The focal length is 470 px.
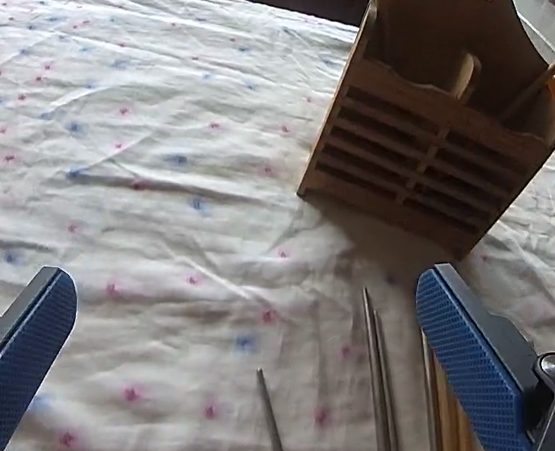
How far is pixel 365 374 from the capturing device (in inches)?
10.08

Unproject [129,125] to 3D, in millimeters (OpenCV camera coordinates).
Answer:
(-108, -71, 324)

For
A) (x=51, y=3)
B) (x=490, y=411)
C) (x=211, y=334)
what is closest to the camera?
(x=490, y=411)

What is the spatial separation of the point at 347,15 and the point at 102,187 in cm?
130.3

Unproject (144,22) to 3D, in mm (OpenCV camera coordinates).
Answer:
(-132, -200, 422)

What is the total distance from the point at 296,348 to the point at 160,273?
0.282 feet

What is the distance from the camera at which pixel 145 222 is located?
0.277m

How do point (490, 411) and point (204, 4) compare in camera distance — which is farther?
point (204, 4)

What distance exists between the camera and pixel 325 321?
0.889ft

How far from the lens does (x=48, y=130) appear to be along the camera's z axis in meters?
0.296

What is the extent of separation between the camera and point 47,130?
29.6 centimetres

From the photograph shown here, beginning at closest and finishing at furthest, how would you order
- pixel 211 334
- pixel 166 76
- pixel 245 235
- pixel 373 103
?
pixel 211 334
pixel 373 103
pixel 245 235
pixel 166 76

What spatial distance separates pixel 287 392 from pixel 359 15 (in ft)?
4.530

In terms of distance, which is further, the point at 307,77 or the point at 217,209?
the point at 307,77

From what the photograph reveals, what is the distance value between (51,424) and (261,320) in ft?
0.411

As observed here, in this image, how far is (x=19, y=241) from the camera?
0.780ft

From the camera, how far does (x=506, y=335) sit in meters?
0.088

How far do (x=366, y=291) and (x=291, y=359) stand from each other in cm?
7.2

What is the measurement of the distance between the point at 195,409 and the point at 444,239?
215 millimetres

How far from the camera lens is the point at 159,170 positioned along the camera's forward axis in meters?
0.306

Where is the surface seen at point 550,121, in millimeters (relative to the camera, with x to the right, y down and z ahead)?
(180, -59, 263)

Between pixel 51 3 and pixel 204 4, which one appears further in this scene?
pixel 204 4

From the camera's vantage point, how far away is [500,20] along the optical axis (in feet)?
0.885
